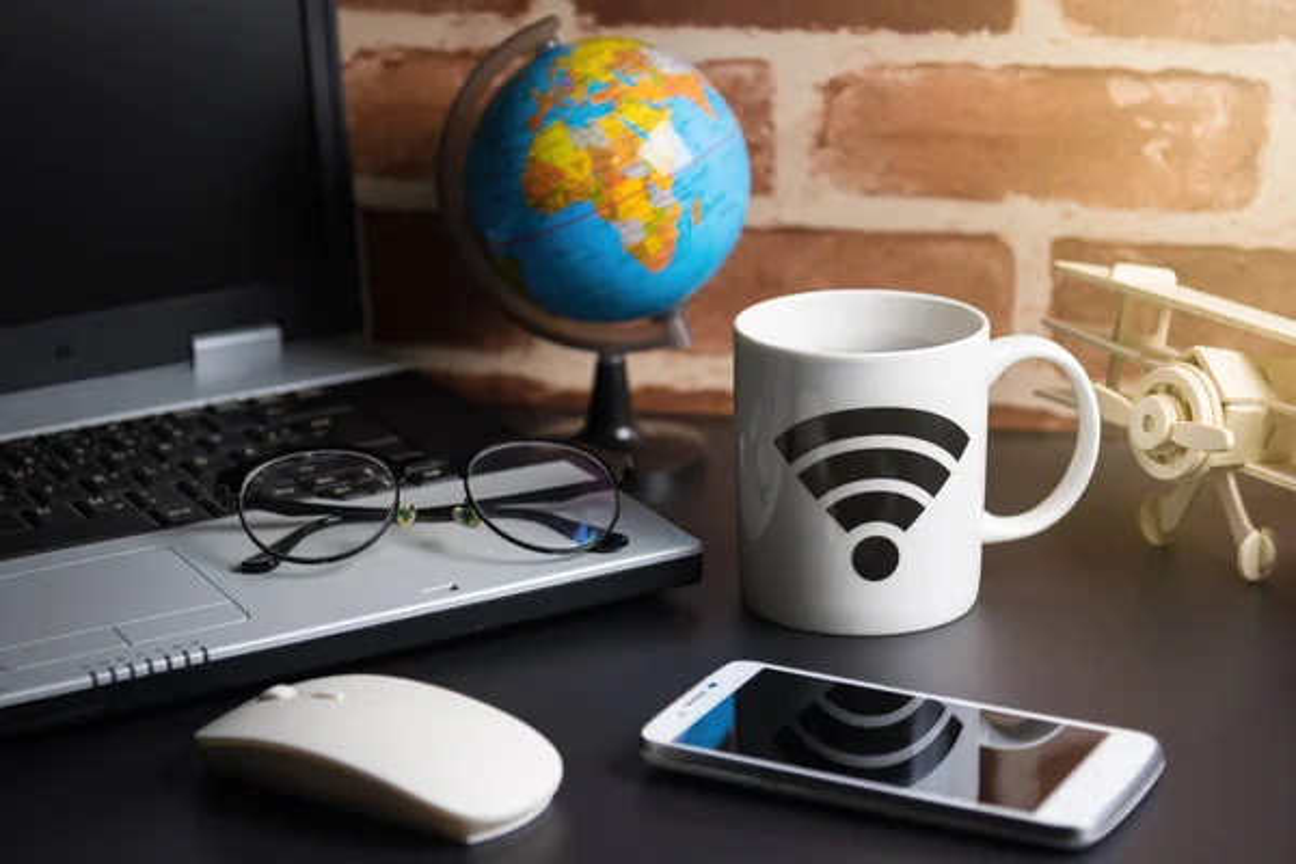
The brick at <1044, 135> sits 106.9 centimeters from the camera.
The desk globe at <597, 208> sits 98.3 centimeters from the camera.
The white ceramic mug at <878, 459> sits 87.4 centimeters from the camera.
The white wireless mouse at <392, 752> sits 78.0 centimeters from the camera.
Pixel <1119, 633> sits 90.0 centimeters from the camera.
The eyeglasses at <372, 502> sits 95.3 centimeters from the camera.
